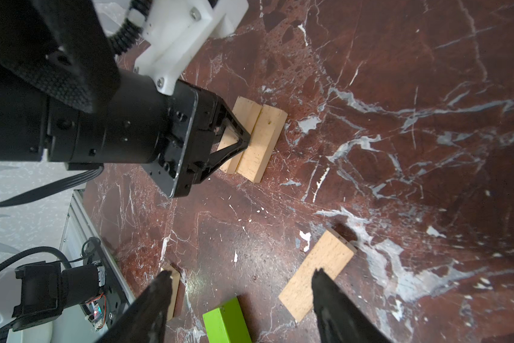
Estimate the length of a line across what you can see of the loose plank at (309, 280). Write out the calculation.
True size: about 7.8 cm
Opposite edges: (287, 309), (343, 238)
Size in pixels = sqrt((343 - 287)^2 + (309 - 238)^2) = 90 px
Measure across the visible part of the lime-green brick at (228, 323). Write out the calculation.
True size: about 4.1 cm
Opposite edges: (206, 331), (244, 319)
Size in pixels = sqrt((244 - 206)^2 + (331 - 319)^2) = 40 px
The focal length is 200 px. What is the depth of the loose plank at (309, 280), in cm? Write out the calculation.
Distance from the camera = focal length * true size / size in pixels = 200 * 7.8 / 90 = 17.3 cm
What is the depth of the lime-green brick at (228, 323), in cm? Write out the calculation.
Distance from the camera = focal length * true size / size in pixels = 200 * 4.1 / 40 = 20.5 cm
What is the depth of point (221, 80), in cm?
28.1
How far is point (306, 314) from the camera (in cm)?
17.0
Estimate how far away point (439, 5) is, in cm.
14.9
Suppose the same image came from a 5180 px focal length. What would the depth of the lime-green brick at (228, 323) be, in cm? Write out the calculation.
Distance from the camera = focal length * true size / size in pixels = 5180 * 4.1 / 40 = 530.9 cm
